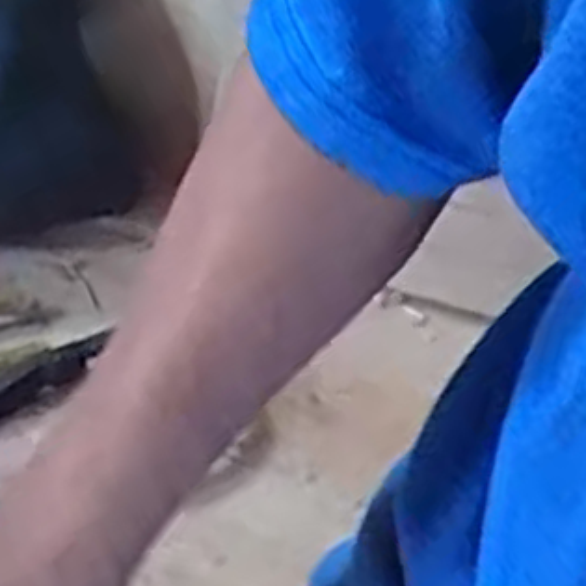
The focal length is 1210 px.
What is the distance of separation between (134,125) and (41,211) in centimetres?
8.2

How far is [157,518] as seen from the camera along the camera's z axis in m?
0.34

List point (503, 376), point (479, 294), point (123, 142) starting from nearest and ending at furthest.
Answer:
point (503, 376) → point (479, 294) → point (123, 142)

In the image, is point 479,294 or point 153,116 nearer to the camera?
point 479,294

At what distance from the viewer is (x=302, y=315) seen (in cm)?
37.1

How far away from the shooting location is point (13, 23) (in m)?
0.69

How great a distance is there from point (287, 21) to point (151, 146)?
408 millimetres

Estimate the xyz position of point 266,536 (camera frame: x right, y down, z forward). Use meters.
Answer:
(-0.013, 0.116, 0.597)

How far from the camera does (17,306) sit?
67.6 centimetres

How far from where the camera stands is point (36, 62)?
0.70 m

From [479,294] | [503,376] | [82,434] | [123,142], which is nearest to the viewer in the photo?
[82,434]

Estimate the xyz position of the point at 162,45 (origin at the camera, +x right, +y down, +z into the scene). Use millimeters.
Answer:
(-82, -155, 748)

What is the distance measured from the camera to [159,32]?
2.446ft

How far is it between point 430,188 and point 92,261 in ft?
1.23

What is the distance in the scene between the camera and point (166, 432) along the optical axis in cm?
34.0

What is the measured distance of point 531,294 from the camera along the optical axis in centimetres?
42.4

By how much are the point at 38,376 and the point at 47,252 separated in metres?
0.11

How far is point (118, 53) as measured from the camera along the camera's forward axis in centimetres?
73.3

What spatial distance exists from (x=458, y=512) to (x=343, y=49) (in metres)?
0.15

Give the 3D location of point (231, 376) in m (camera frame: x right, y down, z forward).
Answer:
(-0.018, 0.024, 0.355)

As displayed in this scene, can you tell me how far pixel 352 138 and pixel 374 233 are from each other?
0.03 metres

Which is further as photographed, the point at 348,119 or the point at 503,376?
the point at 503,376

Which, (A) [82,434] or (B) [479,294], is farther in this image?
(B) [479,294]
